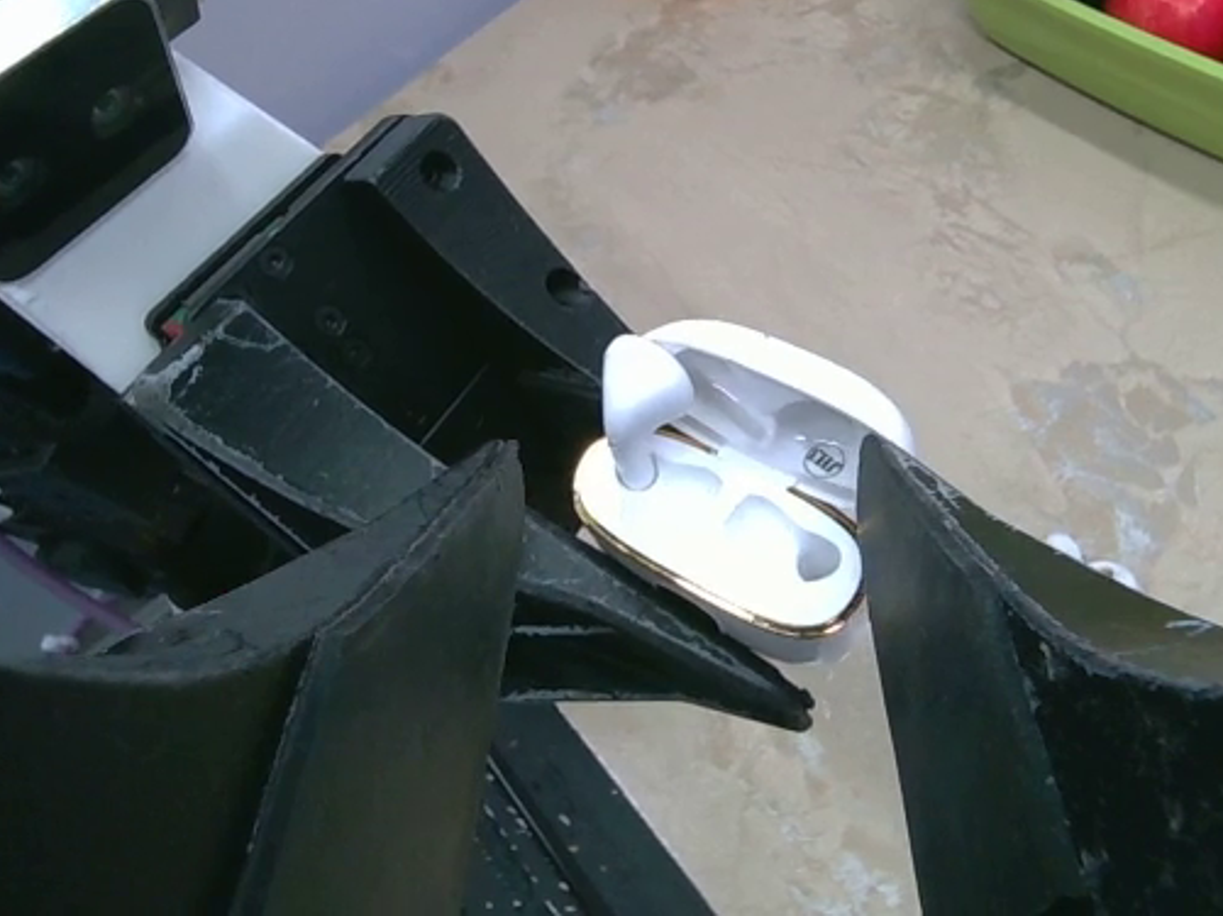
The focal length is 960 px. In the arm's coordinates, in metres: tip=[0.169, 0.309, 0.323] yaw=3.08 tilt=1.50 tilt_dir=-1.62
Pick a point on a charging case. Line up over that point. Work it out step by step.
Charging case: at (743, 523)
Where the gripper would land: (707, 500)
Gap right in the image ~ 0.005 m
Gap up in the image ~ -0.005 m
Image right, in the arm's axes = (cos(yaw), sin(yaw)) = (cos(3.08), sin(3.08)) = (-0.998, 0.062)
Image up, in the arm's axes = (-sin(yaw), cos(yaw)) = (-0.062, -0.998)
Move = gap right * image right + gap up * image up = 0.005 * (-0.998, 0.062) + (-0.005) * (-0.062, -0.998) = (-0.005, 0.005) m
Goal = tip + move = (0.169, 0.309) + (-0.005, 0.005) = (0.164, 0.314) m
Length of the move = sqrt((-0.005)**2 + 0.005**2) = 0.007 m
Already lined up (within 0.02 m)? 0.007 < 0.02, so yes
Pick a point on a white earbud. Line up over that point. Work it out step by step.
White earbud: at (645, 389)
Where the gripper would land: (707, 500)
Gap right in the image ~ -0.006 m
Gap up in the image ~ 0.012 m
Image right, in the arm's axes = (cos(yaw), sin(yaw)) = (cos(3.08), sin(3.08)) = (-0.998, 0.062)
Image up, in the arm's axes = (-sin(yaw), cos(yaw)) = (-0.062, -0.998)
Move = gap right * image right + gap up * image up = -0.006 * (-0.998, 0.062) + 0.012 * (-0.062, -0.998) = (0.005, -0.012) m
Goal = tip + move = (0.169, 0.309) + (0.005, -0.012) = (0.174, 0.297) m
Length of the move = sqrt(0.005**2 + (-0.012)**2) = 0.013 m
Already lined up (within 0.02 m)? 0.013 < 0.02, so yes
